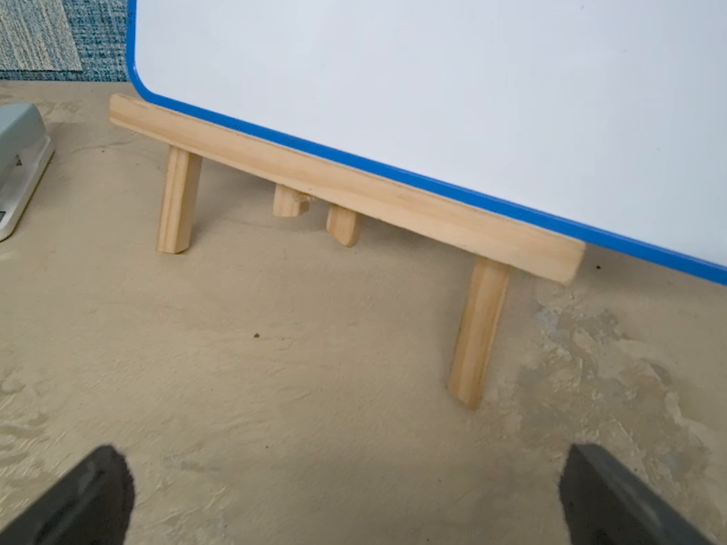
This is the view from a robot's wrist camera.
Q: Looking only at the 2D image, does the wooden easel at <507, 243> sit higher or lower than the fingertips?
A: Higher
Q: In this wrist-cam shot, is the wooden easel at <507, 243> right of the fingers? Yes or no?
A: Yes
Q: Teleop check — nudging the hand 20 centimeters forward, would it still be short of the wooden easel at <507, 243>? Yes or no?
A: No
